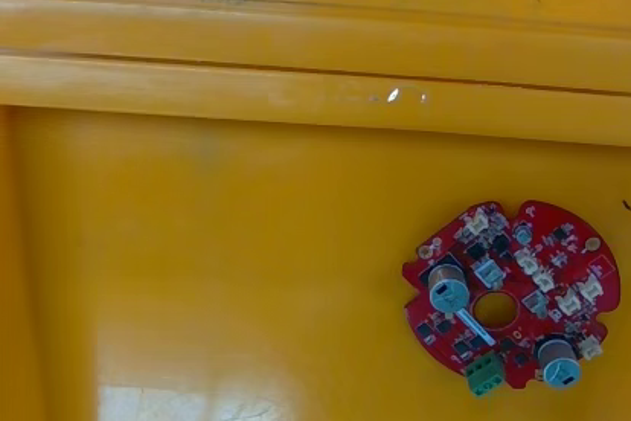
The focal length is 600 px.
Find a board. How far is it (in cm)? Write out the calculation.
Location: (509, 293)
Endpoints: (406, 306), (619, 286)
Apparent size = sqrt((619 - 406)**2 + (306 - 286)**2) = 214 px
Real size ~ 9.2 cm
Depth = focal length * real size / apparent size = 600 * 9.2 / 214 = 25.8 cm
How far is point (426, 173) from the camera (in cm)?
25.2
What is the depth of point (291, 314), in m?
0.273
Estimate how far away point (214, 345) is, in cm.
27.7
